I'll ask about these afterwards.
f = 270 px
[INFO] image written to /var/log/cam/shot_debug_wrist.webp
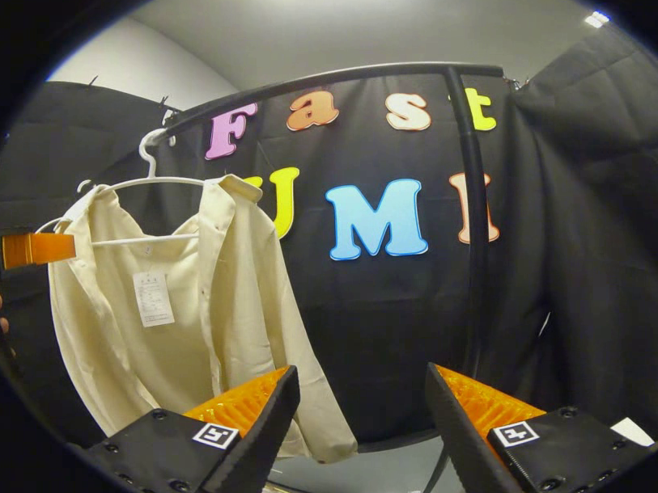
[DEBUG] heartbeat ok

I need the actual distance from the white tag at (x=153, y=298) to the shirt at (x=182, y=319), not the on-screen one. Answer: About 61 mm.
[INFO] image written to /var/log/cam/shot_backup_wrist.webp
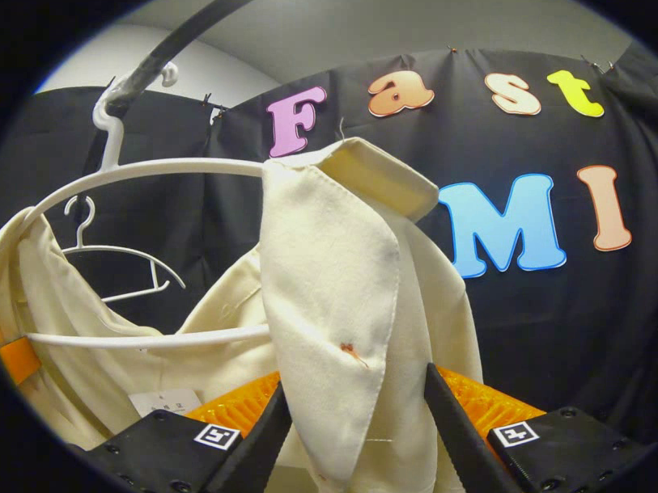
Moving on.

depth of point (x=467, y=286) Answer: About 595 mm.
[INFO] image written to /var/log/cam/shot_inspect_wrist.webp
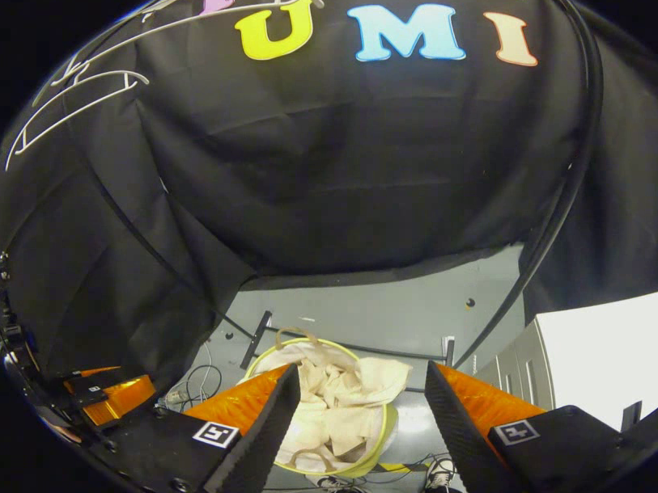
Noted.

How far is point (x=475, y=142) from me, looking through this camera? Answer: About 724 mm.
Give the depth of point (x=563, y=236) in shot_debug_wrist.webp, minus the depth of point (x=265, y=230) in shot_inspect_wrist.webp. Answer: -520 mm.
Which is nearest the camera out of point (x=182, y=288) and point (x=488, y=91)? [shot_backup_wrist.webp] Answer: Point (x=488, y=91).
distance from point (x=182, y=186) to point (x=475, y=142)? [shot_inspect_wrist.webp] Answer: About 1120 mm.
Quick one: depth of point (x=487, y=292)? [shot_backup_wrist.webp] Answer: About 571 mm.
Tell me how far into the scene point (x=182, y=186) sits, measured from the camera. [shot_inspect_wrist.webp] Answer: About 891 mm.
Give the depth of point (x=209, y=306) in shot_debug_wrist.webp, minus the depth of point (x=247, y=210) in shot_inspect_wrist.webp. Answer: -702 mm.
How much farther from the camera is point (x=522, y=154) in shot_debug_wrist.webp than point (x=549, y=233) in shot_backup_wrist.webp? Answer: 218 mm.
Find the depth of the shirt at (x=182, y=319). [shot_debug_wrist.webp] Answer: About 341 mm.
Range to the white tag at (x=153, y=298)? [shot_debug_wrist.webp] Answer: About 317 mm.
